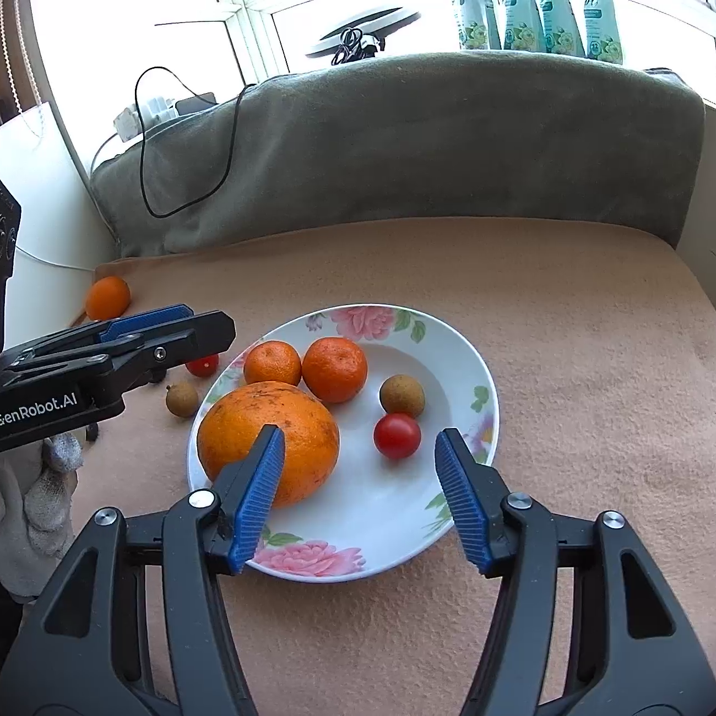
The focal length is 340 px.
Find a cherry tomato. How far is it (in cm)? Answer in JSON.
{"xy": [397, 435], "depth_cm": 16.7}
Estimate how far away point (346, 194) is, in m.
0.329
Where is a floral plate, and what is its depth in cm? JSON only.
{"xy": [471, 352], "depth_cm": 18.4}
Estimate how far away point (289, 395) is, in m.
0.162
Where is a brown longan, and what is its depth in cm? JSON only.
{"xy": [402, 395], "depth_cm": 18.6}
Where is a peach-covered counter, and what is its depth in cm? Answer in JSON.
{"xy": [575, 341], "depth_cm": 20.8}
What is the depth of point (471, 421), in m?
0.163
